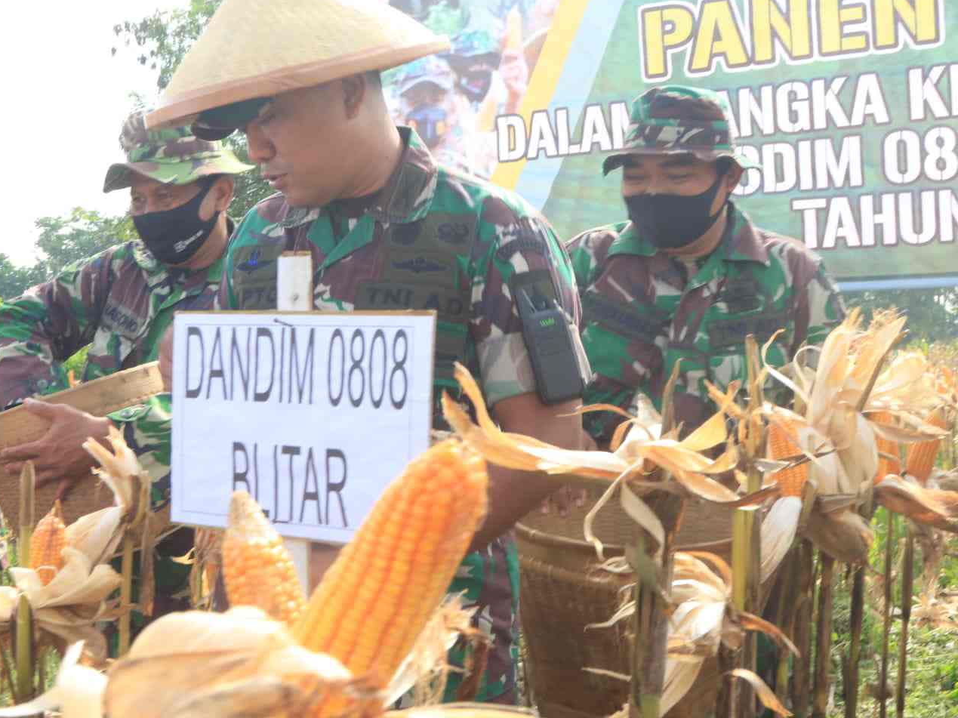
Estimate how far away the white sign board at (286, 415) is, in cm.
162.7
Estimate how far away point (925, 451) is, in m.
2.76
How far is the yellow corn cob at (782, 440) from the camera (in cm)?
206.2
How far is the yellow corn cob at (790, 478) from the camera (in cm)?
200.8
